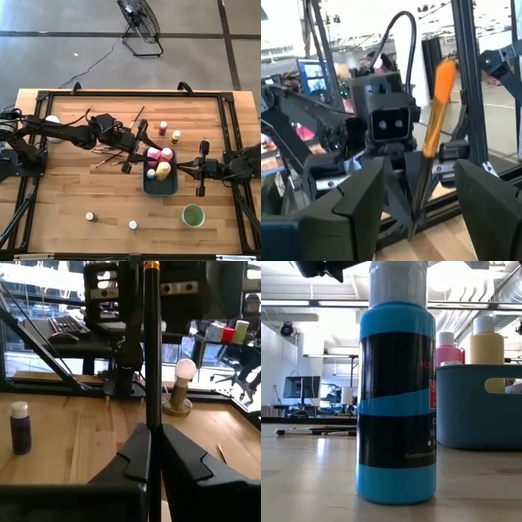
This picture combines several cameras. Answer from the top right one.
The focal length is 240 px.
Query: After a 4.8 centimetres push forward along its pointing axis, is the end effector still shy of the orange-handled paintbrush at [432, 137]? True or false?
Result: false
